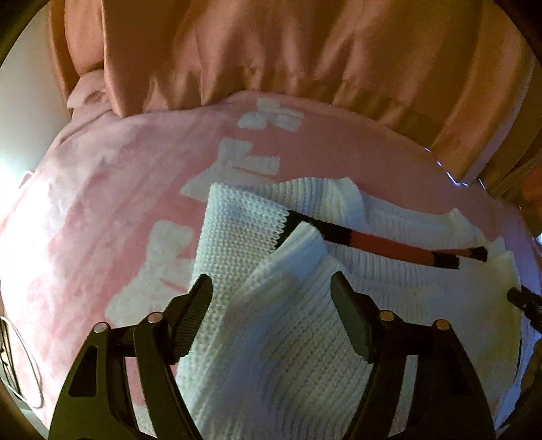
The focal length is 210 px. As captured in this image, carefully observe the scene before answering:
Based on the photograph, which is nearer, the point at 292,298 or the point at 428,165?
the point at 292,298

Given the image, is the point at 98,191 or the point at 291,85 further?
the point at 291,85

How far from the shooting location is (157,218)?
7.05 inches

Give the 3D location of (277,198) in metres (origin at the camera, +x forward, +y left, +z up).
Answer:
(0.188, -0.005, 0.020)

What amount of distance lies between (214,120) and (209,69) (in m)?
0.085

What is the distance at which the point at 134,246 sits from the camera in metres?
0.160

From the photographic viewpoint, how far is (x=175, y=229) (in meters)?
0.176

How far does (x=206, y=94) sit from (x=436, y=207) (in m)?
0.397

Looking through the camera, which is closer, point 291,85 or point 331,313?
point 331,313

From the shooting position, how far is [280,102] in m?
0.304

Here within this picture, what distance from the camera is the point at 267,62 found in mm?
238

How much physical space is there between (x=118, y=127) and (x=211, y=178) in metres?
0.215

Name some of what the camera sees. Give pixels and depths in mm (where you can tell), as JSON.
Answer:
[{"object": "pink blanket", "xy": [102, 210], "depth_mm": 174}, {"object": "white knit sweater", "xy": [291, 338]}]

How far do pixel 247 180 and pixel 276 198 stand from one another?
48mm

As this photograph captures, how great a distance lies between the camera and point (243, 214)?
6.50 inches

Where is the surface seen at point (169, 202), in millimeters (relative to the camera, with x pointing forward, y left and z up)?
(191, 103, 18)

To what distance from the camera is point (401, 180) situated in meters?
0.253

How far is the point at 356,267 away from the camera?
16.7cm
